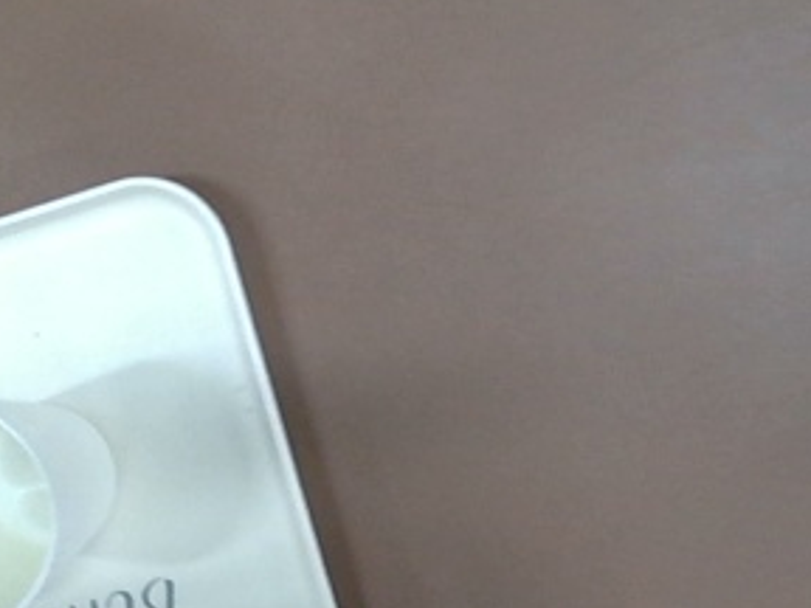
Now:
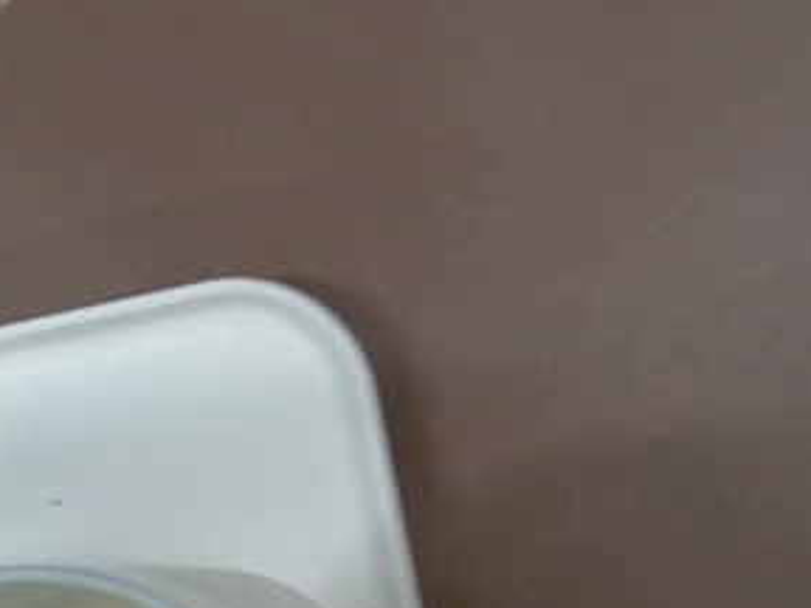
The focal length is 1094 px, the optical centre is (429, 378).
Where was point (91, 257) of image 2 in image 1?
[44, 173]
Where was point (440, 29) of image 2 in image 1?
[255, 4]
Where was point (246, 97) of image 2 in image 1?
[134, 59]
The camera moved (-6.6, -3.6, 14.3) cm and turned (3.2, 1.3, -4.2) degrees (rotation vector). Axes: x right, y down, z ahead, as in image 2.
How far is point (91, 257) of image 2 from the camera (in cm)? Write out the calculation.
In image 1: (44, 173)
Lens distortion: small
Corrected for the turn = (44, 173) rotated by (-3.2, -1.3, 4.2) degrees = (34, 206)
Shift in x = 34 - 91 = -57 px
Pixels from centre = 34 - 429 = -395 px
Depth = (focal length × move right - pixels from centre × move ahead) / shift = (1094 × (-6.6) - (-395) × 14.3) / (-57) = (-7220.4 - (-5648.5)) / (-57) = -1571.9 / (-57) = 27.6 cm
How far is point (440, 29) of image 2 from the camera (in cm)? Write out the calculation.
In image 1: (255, 4)
Lens distortion: small
Corrected for the turn = (255, 4) rotated by (-3.2, -1.3, 4.2) degrees = (258, 57)
Shift in x = 258 - 440 = -182 px
Pixels from centre = 258 - 429 = -171 px
Depth = (focal length × move right - pixels from centre × move ahead) / shift = (1094 × (-6.6) - (-171) × 14.3) / (-182) = (-7220.4 - (-2445.3)) / (-182) = -4775.1 / (-182) = 26.2 cm
